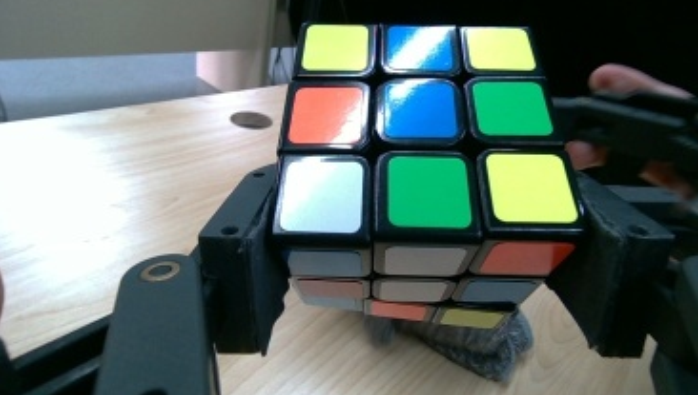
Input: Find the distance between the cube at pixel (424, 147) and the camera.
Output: 0.086 metres
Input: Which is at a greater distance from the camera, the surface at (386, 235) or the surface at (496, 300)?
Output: the surface at (496, 300)
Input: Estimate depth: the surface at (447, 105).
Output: 0.088 metres
